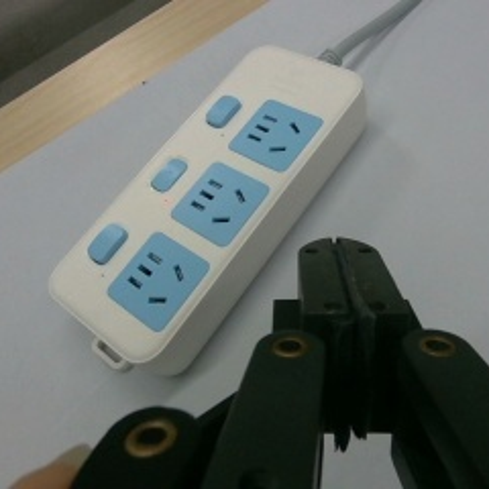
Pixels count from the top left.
Q: To move the small blue switch at 172,172 onto the spot where the white power strip at 151,280 is, which way and how far in camera left/right, up/down and forward/back? I need it in centimetres.
A: left 0.1 centimetres / down 4.9 centimetres / back 2.5 centimetres
Q: Which lateral direction should the blue button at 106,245 be displaced in so that it is horizontally centred in the frame, the camera remaining stationary?
A: right
